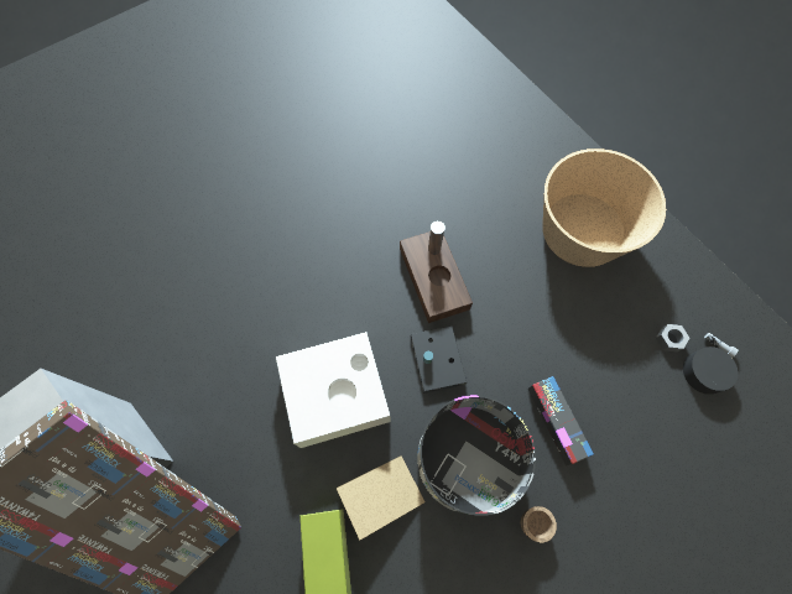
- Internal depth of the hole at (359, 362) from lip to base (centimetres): 1.1
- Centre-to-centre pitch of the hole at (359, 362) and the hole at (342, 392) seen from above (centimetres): 3.4
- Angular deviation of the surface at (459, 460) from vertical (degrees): 90
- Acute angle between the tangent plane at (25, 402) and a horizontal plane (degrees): 0
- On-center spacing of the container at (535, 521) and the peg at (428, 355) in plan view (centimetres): 18.6
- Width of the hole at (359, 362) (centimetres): 1.8
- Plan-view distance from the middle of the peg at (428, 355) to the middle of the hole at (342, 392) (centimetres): 9.4
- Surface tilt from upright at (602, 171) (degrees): 13
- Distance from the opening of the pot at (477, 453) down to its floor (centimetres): 5.3
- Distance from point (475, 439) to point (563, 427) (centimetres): 8.6
